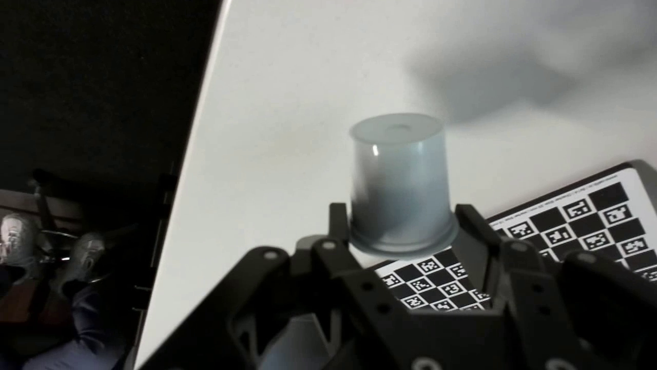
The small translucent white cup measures 3.8cm across.
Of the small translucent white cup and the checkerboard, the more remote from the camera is the checkerboard.
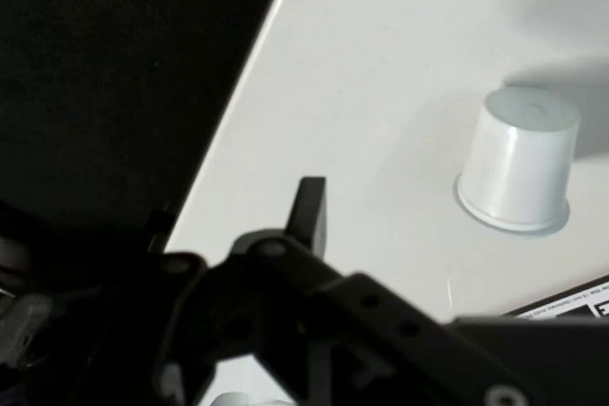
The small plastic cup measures 3.9cm across.
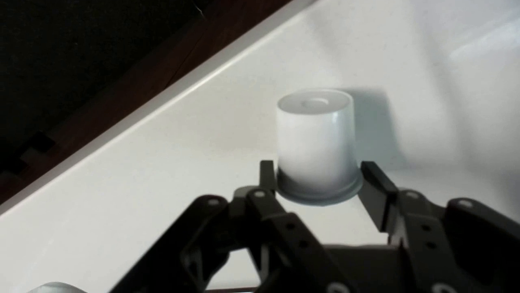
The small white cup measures 3.9cm across.
